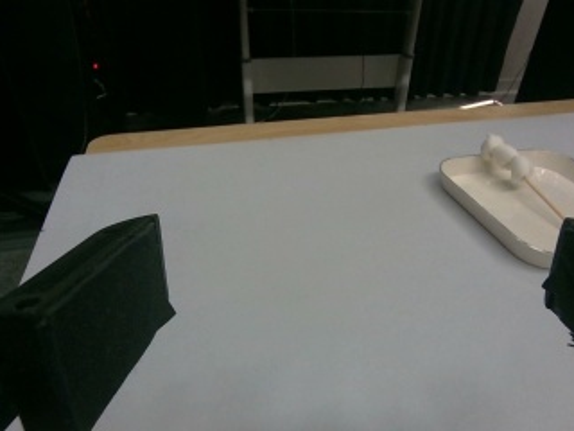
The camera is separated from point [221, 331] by 228 millimeters.
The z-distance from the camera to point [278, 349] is 217 millimeters.
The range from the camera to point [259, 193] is 351 millimeters.
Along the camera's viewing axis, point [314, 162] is 400 millimeters out.
